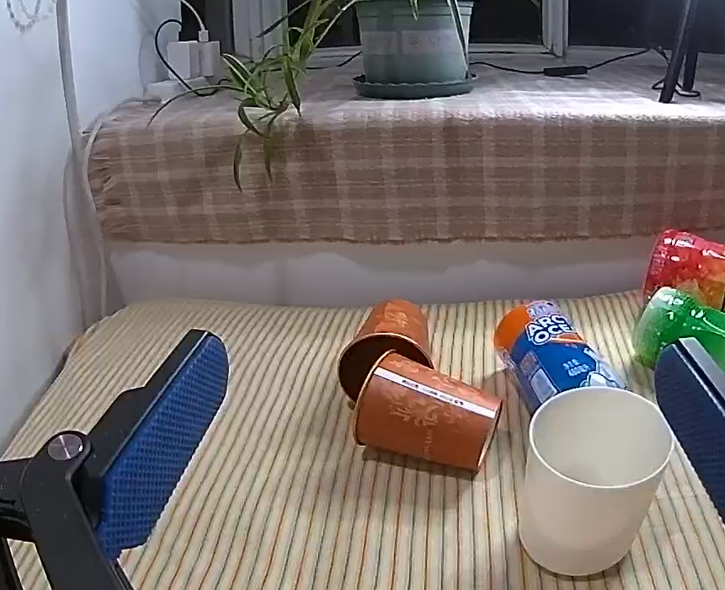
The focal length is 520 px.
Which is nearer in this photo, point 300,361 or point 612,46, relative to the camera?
point 300,361

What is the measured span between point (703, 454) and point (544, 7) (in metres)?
1.233

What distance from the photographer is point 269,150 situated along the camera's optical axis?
0.488 m

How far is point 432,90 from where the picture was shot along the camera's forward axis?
1.727 ft

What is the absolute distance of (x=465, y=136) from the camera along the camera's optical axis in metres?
0.466

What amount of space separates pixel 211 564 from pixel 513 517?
0.190 metres

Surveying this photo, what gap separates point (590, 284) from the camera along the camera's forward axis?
527mm

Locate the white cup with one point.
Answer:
(594,482)

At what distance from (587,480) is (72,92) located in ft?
2.004

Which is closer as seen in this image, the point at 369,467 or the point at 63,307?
the point at 369,467

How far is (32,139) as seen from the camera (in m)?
0.449

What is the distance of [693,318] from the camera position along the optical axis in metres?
0.358

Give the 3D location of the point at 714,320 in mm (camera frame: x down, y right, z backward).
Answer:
(33, 277, -348)

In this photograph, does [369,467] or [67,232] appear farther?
[67,232]

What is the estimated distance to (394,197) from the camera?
0.505 metres

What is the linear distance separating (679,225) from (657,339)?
7.19 inches

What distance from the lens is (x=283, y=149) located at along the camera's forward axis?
0.494 meters

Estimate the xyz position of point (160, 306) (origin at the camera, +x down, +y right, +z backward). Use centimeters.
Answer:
(2.1, -23.5, -57.3)

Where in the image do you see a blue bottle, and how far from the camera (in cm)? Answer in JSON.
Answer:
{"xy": [558, 354], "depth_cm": 34.4}
